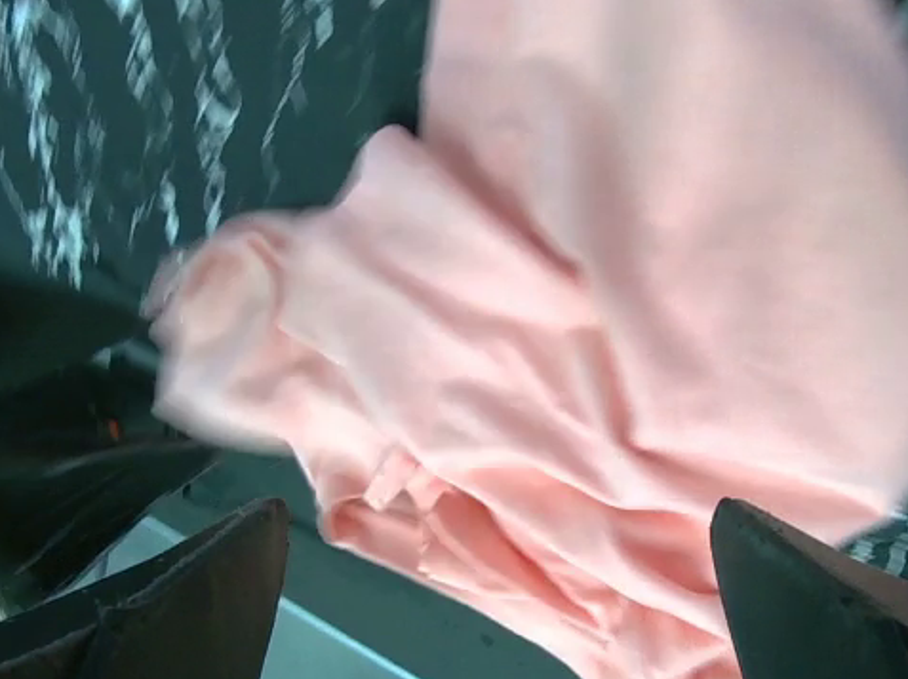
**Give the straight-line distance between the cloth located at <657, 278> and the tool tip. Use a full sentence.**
The cloth located at <657, 278> sits 127 millimetres from the gripper's fingertips.

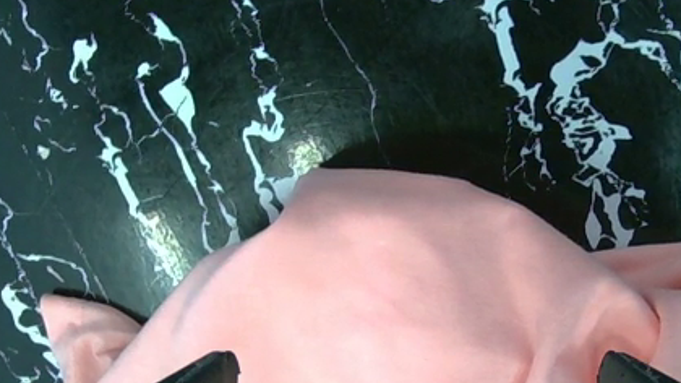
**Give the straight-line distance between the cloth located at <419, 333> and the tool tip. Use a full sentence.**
The cloth located at <419, 333> sits 91 millimetres from the gripper's fingertips.

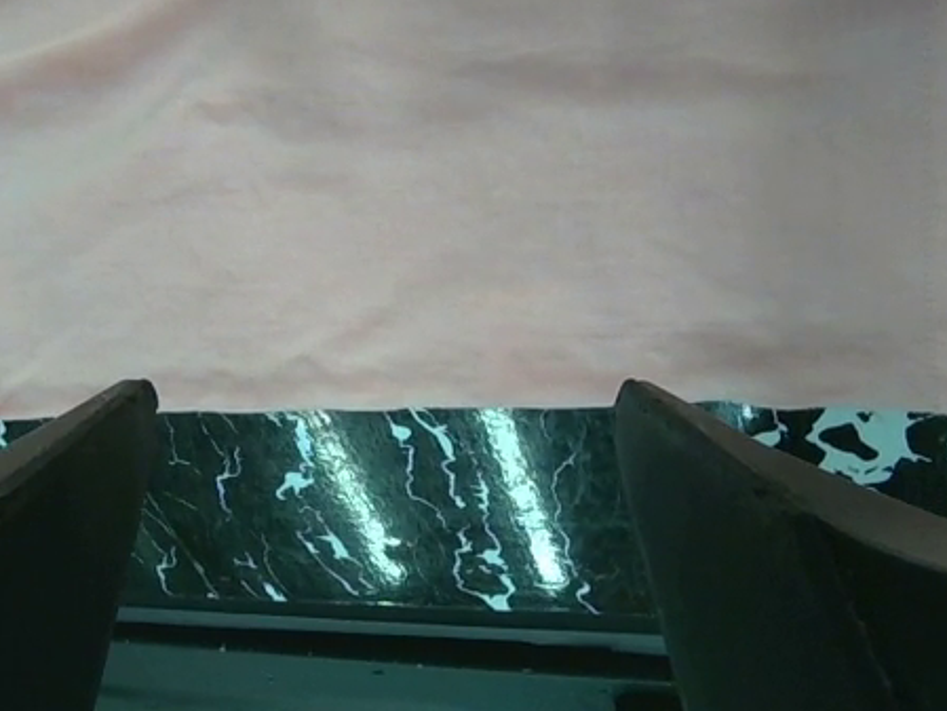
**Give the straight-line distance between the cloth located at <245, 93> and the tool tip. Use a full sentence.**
The cloth located at <245, 93> sits 110 millimetres from the gripper's fingertips.

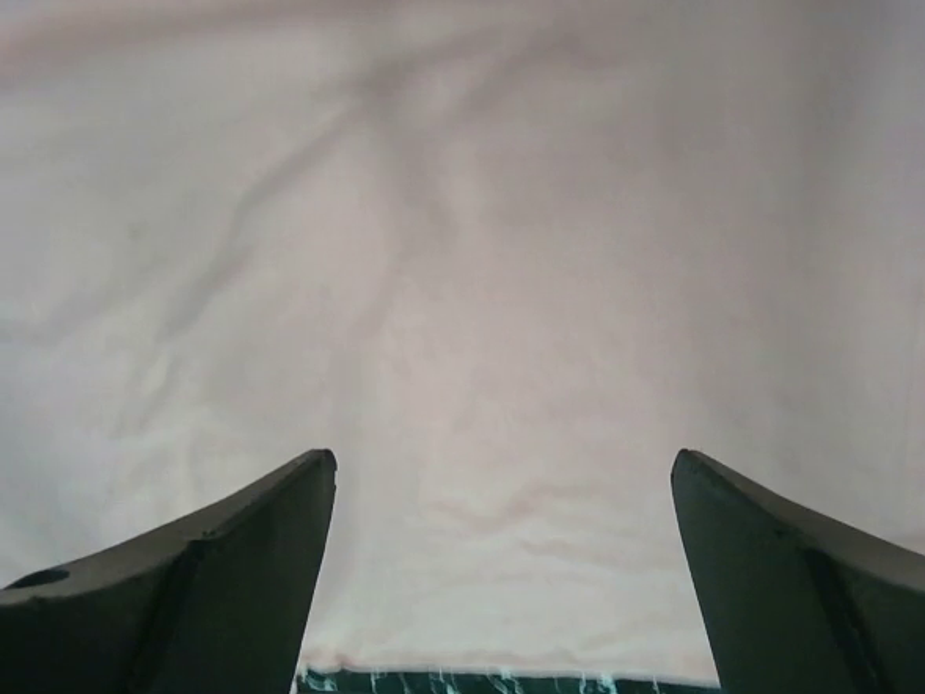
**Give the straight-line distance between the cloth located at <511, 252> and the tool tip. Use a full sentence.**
The cloth located at <511, 252> sits 103 millimetres from the gripper's fingertips.

